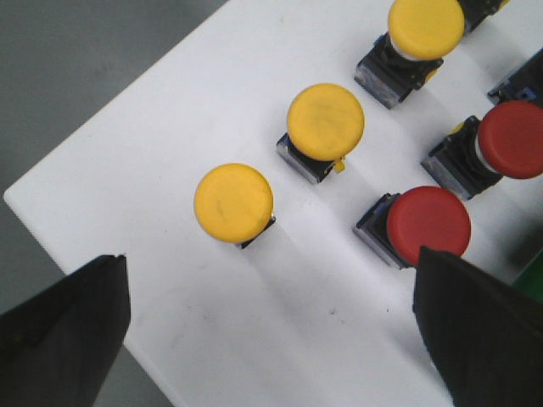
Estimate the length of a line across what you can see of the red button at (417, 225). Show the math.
Physical size ≈ 3.8 cm
Edges: (388, 232), (467, 214)
Size in the image = sqrt((467 - 388)^2 + (232 - 214)^2) = 81 px
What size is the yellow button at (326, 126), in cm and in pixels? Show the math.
Physical size ≈ 3.8 cm
Edges: (326, 84), (326, 160)
Size in the image = 160 - 84 = 76 px
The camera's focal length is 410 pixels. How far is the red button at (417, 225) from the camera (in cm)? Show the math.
Distance from the camera = focal length * physical size / size in the image = 410 * 3.8 / 81 = 19.2 cm
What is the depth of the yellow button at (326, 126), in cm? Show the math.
Distance from the camera = focal length * physical size / size in the image = 410 * 3.8 / 76 = 20.5 cm
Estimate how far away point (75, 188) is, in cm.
27.0
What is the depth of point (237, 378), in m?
0.252
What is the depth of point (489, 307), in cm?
8.0
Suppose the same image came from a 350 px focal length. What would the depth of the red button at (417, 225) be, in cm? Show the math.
Distance from the camera = focal length * physical size / size in the image = 350 * 3.8 / 81 = 16.4 cm
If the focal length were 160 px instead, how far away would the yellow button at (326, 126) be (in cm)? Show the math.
Distance from the camera = focal length * physical size / size in the image = 160 * 3.8 / 76 = 8.0 cm
